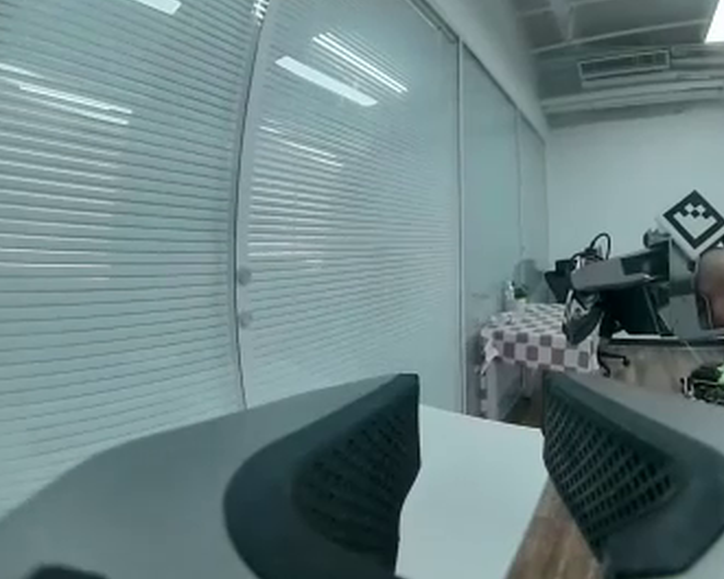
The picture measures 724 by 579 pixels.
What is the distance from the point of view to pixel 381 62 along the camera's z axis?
46.48 inches

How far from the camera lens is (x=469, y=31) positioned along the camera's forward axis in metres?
1.667

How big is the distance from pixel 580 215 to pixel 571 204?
19.0cm

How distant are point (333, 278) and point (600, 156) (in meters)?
4.062

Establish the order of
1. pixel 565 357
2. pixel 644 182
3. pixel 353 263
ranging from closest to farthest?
1. pixel 353 263
2. pixel 565 357
3. pixel 644 182

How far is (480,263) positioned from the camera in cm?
205.9

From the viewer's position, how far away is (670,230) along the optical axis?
22.4 centimetres

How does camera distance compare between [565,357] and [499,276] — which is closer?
[565,357]

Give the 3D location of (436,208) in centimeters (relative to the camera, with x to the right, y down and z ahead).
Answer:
(35.8, -40.1, 159.3)

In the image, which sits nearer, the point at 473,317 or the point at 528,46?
the point at 473,317

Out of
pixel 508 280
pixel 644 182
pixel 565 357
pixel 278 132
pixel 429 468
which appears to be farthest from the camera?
pixel 644 182

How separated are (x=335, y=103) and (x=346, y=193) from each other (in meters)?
0.311

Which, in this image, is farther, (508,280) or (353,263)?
(508,280)

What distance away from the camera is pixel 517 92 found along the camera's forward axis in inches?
97.53

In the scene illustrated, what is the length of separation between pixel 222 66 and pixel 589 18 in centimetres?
389.5

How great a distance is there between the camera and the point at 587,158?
3.322 m

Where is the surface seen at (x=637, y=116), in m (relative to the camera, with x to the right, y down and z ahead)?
(3.445, -2.184, 2.833)

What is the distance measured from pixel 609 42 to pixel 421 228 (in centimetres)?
376.2

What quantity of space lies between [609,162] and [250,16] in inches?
168.85

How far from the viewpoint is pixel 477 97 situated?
191.5cm

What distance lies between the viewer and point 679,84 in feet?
7.091

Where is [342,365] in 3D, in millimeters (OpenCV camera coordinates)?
(-71, 260, 1182)

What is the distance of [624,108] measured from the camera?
114.62 inches
